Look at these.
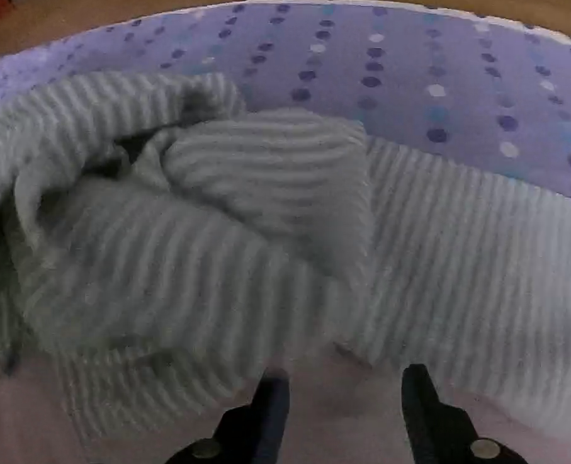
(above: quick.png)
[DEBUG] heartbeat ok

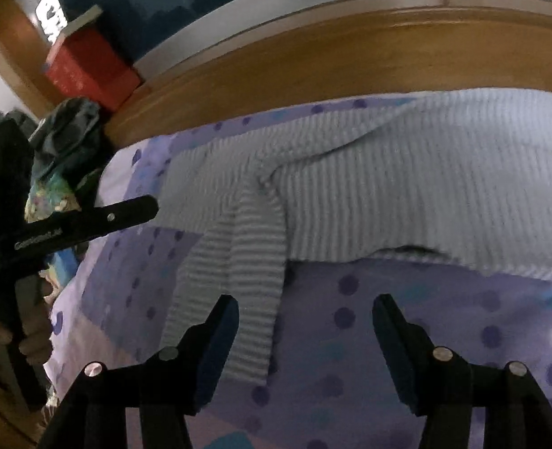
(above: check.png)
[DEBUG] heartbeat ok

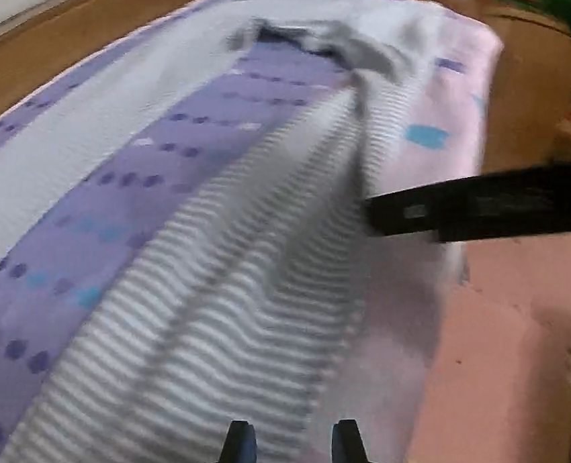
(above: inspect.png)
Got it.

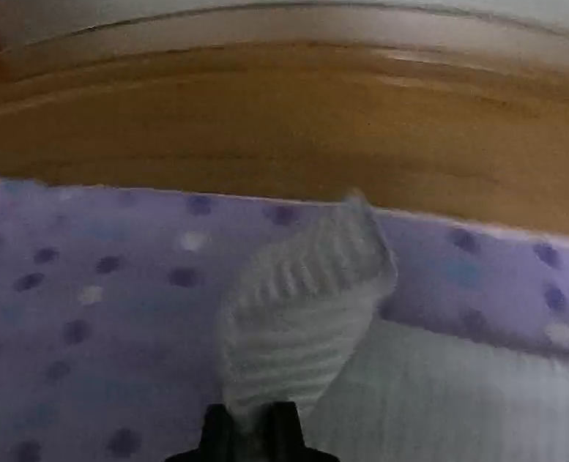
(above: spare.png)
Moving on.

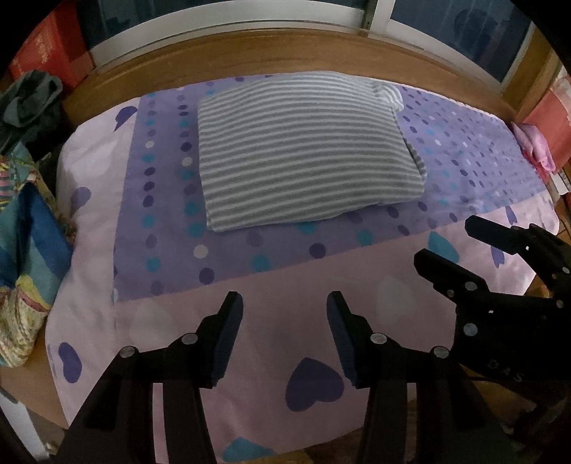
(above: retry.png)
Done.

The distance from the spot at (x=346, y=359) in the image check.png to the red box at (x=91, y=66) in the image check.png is 57.6 centimetres.
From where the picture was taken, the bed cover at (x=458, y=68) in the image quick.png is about 22.7 centimetres away.
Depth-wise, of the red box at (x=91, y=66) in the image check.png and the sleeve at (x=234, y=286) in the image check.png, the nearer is the sleeve.
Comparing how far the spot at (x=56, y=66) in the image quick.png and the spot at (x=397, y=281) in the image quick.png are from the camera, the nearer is the spot at (x=397, y=281) in the image quick.png.
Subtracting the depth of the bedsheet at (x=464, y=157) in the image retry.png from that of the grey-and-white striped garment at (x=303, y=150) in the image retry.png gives -7.9 centimetres.
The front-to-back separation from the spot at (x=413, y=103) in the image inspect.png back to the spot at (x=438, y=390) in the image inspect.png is 61.6 centimetres.
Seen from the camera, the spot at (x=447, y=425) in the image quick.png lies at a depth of 7.8 centimetres.
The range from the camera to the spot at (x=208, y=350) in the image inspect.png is 16.7 centimetres.
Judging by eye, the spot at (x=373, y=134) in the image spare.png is 21.0 centimetres from the camera.
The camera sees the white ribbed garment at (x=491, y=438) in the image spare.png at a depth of 12.0 centimetres.
